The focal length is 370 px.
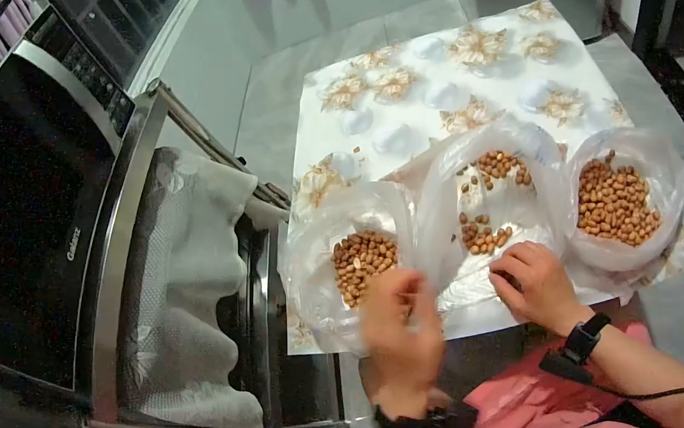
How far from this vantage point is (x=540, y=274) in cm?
39.4

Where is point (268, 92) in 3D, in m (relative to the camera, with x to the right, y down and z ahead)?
(-0.409, -0.624, 1.890)

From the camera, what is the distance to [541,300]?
0.391m

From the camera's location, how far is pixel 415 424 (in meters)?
0.331

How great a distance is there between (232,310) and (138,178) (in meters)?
0.346

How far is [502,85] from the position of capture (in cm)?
59.5

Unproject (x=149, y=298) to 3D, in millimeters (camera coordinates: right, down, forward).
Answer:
(-295, 134, 504)

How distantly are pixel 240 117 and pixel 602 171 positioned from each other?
1795mm

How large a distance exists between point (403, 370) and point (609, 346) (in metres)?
0.245

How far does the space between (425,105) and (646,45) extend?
111.9 cm

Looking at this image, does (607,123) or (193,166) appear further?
(193,166)

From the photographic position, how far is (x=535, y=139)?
0.381 meters

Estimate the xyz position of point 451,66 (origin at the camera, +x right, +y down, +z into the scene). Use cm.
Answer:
(20.9, -28.6, 66.3)

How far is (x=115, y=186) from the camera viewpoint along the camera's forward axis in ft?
1.597

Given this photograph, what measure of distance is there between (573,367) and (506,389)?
0.209 meters

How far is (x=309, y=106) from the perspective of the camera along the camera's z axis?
0.777 metres

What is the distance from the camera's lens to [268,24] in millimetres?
1735

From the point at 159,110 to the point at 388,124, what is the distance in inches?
16.64

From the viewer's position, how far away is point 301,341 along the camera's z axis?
1.806 feet

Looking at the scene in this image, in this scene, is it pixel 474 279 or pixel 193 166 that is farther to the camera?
pixel 193 166
